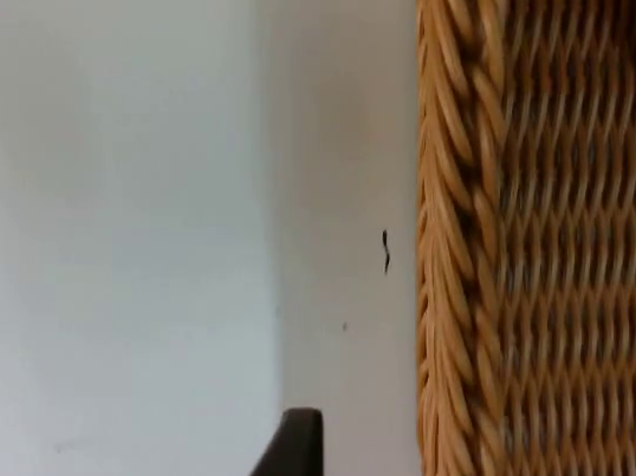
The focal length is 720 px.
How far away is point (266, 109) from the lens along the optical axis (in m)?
0.207

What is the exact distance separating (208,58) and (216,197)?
0.038 m

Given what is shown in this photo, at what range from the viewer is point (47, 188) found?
0.644 feet

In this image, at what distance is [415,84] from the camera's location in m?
0.217

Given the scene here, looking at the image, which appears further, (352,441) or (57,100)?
(352,441)

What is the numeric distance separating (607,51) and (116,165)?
144 millimetres

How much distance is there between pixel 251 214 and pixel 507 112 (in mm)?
79

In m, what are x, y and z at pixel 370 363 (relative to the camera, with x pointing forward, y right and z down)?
(0.227, 0.017, 0.039)

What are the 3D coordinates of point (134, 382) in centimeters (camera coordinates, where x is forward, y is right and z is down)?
(20.9, -5.3, 4.2)

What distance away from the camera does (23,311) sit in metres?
0.199

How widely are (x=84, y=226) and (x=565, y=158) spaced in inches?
5.48

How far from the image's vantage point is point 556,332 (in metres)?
0.224

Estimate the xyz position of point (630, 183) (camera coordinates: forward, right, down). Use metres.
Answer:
(0.220, 0.094, -0.016)

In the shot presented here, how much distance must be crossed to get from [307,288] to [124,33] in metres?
0.087

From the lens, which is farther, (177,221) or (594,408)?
(594,408)

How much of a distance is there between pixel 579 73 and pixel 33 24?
15.0 cm

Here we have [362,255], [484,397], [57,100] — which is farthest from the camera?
[362,255]

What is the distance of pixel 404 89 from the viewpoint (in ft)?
0.710

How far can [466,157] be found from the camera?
0.521 ft

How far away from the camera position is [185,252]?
0.681 feet

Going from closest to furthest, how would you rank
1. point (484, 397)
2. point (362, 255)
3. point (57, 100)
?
point (484, 397)
point (57, 100)
point (362, 255)

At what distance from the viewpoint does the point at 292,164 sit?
211 millimetres
